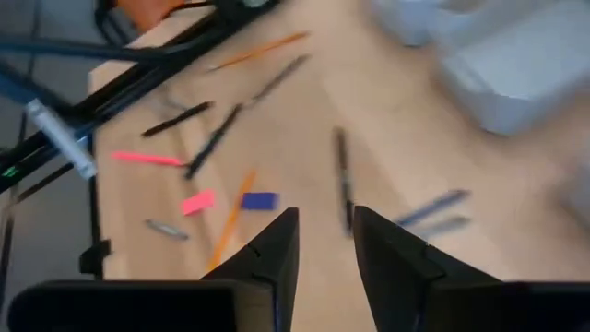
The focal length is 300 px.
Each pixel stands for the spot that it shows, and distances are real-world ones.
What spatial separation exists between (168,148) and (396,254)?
48.8cm

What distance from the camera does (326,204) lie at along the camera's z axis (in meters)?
0.36

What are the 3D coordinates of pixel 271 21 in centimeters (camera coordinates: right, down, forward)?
(-4.4, -26.0, 52.9)

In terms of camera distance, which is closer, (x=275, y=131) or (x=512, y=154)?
(x=512, y=154)

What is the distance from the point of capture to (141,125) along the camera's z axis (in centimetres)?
54.1

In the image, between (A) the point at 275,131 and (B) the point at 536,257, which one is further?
(A) the point at 275,131

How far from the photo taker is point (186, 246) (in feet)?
1.33

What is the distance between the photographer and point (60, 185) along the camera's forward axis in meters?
0.56

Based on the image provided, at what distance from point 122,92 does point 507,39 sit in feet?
2.09

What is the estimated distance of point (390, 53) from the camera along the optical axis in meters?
0.41

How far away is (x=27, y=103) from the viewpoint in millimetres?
496

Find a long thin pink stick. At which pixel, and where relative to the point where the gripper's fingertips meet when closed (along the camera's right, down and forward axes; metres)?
(147, 159), offset (-0.262, -0.033, 0.392)

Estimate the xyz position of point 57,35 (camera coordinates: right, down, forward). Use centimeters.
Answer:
(-220.8, -122.3, 273.3)

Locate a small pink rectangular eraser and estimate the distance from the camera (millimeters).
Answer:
(195, 202), 427 millimeters

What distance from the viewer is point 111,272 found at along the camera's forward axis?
1.422 ft

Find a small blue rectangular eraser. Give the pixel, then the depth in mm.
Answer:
[259, 200], 390 mm

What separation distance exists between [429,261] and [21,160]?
81.3cm

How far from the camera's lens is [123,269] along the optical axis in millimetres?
427

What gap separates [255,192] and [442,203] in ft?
0.74

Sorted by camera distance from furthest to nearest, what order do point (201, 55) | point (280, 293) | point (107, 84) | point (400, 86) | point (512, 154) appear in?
1. point (107, 84)
2. point (201, 55)
3. point (400, 86)
4. point (512, 154)
5. point (280, 293)
